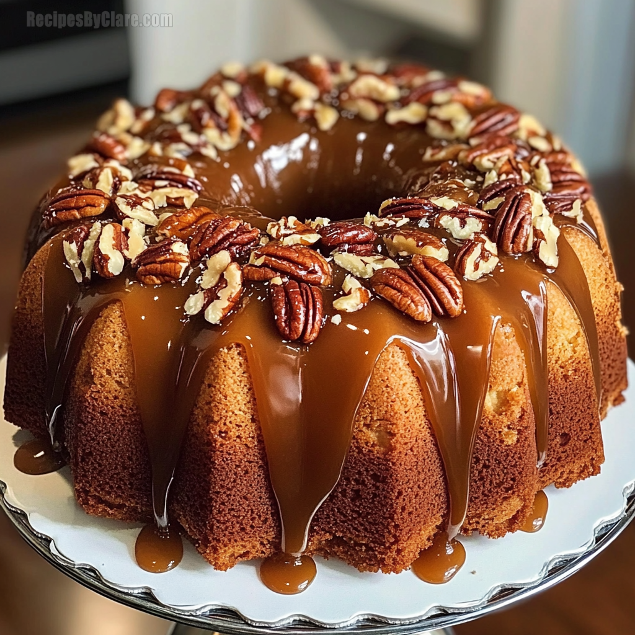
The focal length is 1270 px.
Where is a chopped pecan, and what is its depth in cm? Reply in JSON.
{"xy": [288, 264], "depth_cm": 48.6}
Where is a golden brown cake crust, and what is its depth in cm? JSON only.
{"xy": [418, 288], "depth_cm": 48.0}
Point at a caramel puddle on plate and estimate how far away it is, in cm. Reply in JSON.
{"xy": [288, 573], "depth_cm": 49.3}
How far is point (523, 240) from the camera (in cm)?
50.3
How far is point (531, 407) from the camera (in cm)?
49.8
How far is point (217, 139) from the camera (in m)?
0.613
